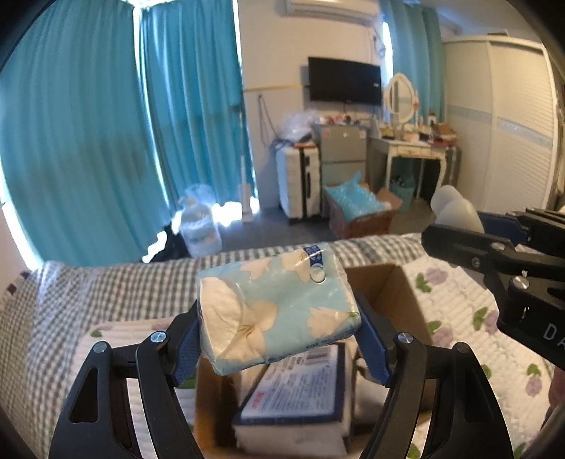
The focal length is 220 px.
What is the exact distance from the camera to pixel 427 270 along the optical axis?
327 millimetres

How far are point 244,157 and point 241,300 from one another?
195.6 cm

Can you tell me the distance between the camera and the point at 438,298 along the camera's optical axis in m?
0.280

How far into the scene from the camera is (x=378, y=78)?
4.766ft

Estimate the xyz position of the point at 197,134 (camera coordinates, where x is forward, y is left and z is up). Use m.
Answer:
(1.692, 0.738, 0.920)

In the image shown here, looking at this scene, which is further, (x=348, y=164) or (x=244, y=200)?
(x=244, y=200)

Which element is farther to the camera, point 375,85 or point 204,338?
point 375,85

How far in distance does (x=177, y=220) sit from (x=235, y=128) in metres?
0.964

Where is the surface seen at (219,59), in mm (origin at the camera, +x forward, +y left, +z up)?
(1349, 519, 1528)

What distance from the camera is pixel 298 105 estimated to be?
161.5cm

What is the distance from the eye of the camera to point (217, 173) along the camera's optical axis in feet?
6.211

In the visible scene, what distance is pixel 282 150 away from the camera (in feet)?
4.996

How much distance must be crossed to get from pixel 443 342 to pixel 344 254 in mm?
242

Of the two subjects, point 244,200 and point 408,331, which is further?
point 244,200

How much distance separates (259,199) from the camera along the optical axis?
6.751 ft

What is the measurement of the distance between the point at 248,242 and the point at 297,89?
1.351 metres

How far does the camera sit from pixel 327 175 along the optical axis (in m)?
1.596
